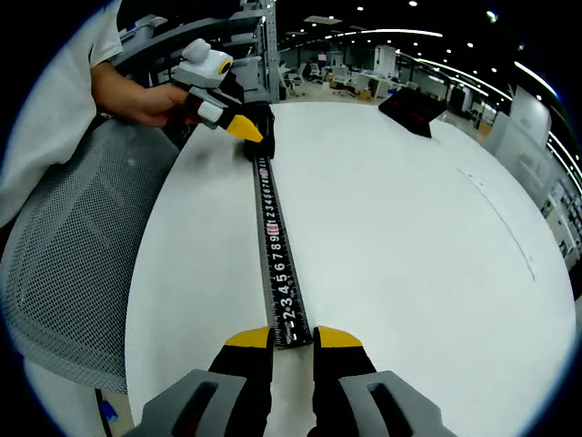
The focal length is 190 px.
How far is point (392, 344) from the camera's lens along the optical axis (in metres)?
0.118

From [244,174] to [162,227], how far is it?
5.09 inches

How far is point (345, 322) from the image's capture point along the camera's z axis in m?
0.133

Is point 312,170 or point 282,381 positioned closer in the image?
point 282,381

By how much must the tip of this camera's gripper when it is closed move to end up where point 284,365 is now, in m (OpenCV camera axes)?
(-0.011, 0.033, -0.013)

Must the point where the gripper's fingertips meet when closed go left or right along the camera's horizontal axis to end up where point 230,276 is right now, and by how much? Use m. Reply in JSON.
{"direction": "left", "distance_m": 0.059}

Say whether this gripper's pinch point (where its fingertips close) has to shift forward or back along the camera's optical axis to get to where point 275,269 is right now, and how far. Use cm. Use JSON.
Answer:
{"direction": "forward", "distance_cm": 2.1}

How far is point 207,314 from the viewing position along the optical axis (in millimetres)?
134

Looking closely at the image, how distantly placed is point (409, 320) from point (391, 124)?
49.7 centimetres

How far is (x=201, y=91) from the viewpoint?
0.623 feet

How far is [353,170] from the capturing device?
10.09 inches

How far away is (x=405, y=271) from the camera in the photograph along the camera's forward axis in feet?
0.517

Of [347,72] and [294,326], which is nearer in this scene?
[294,326]

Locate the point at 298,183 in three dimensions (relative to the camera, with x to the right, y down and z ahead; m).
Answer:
(0.006, -0.060, 0.235)

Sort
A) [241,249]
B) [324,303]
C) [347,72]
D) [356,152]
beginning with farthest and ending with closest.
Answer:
[347,72], [356,152], [241,249], [324,303]

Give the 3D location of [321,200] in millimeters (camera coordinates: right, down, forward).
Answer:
(31, -35, 216)

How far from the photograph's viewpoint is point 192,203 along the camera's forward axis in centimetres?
21.6

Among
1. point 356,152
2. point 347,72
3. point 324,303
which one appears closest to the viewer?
point 324,303

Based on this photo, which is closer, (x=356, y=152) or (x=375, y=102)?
(x=356, y=152)

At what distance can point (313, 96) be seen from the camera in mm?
2903

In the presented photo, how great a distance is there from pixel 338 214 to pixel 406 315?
0.405ft

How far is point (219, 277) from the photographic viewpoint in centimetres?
15.6

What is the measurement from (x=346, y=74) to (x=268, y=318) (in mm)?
4531

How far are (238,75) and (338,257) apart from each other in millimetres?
1178

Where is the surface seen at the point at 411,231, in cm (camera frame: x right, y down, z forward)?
(13.2, 0.0, 18.7)

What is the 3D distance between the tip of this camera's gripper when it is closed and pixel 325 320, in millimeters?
22

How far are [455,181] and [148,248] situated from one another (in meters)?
0.495
